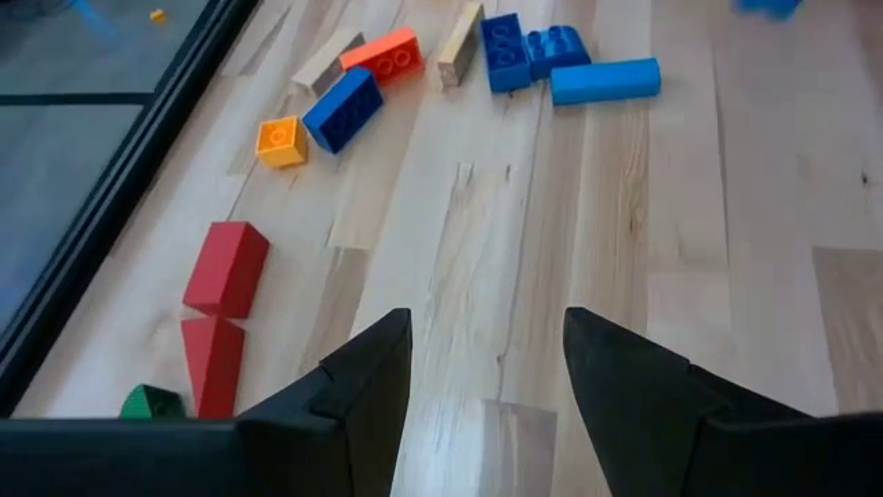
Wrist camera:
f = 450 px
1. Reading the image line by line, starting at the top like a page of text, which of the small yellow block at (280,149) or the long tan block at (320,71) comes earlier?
The long tan block
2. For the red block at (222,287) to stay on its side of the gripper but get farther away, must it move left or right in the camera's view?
Left
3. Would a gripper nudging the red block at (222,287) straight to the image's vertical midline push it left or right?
Right
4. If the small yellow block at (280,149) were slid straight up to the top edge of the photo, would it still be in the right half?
No
